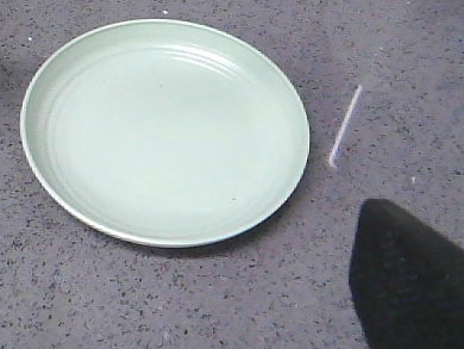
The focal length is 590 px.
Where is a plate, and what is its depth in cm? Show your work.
Pixel: (165, 131)
Endpoints: (22, 133), (308, 133)
Size in pixels = 308 - 22 = 286 px
Real size ≈ 19.3 cm
Distance from the camera = focal length · real size / size in pixels = 590 · 19.3 / 286 = 39.8 cm
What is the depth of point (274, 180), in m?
0.387
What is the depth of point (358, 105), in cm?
46.7
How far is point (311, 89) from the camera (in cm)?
47.4
